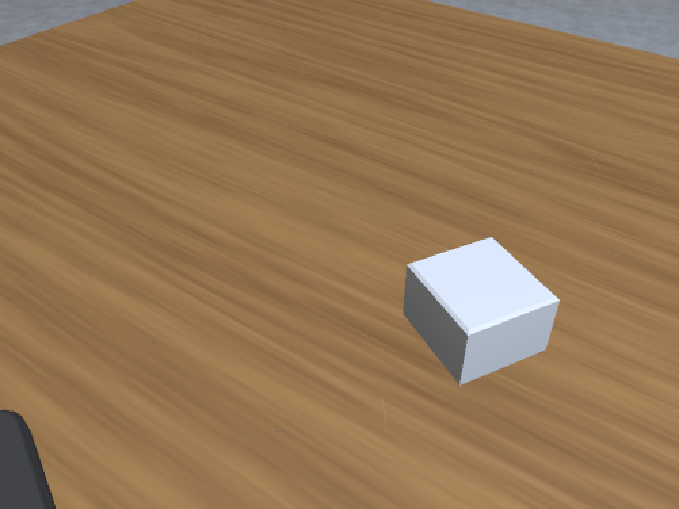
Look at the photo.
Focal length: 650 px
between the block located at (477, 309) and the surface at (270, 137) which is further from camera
surface at (270, 137)

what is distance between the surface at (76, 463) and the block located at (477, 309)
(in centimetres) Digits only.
12.6

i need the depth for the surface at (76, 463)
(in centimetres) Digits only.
18.6

